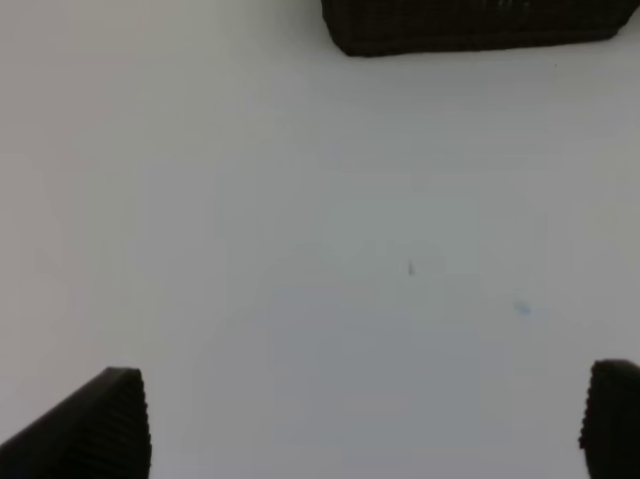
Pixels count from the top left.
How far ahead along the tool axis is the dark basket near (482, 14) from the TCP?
About 0.407 meters, forward only.
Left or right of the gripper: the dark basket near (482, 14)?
Looks like right.
